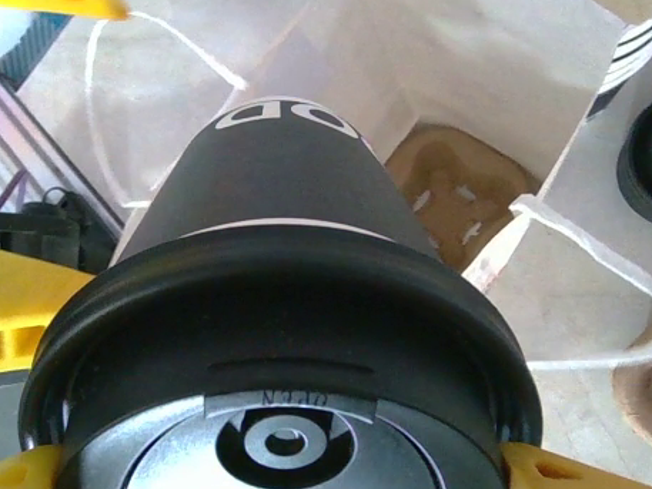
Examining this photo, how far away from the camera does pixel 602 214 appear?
0.436 m

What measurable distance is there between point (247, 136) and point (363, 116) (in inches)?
9.14

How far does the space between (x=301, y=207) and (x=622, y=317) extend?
1.314 ft

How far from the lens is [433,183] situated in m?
0.469

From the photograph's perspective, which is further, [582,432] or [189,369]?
[582,432]

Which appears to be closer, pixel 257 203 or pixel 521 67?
pixel 257 203

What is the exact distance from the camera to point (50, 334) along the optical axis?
79 millimetres

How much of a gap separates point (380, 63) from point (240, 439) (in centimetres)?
28.2

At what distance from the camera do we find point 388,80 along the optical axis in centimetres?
35.1

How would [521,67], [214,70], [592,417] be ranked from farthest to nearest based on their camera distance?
[214,70] → [592,417] → [521,67]

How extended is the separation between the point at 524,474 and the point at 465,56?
0.810 ft

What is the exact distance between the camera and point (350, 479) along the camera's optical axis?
0.252 ft

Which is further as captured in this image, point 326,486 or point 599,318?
point 599,318

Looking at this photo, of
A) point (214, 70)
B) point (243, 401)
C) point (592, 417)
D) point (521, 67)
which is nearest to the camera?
point (243, 401)

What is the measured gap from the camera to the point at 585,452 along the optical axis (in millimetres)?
415

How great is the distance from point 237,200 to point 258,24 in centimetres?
50.0

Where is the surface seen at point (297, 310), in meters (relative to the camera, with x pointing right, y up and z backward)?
(-0.004, -0.009, -0.074)

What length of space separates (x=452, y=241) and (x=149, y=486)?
0.409 metres

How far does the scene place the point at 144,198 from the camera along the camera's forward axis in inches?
21.91

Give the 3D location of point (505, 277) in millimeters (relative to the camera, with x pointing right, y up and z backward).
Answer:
(139, -26, -449)

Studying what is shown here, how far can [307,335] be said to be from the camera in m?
0.071

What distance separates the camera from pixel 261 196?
0.313ft

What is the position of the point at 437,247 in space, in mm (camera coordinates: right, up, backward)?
(89, -3, -465)
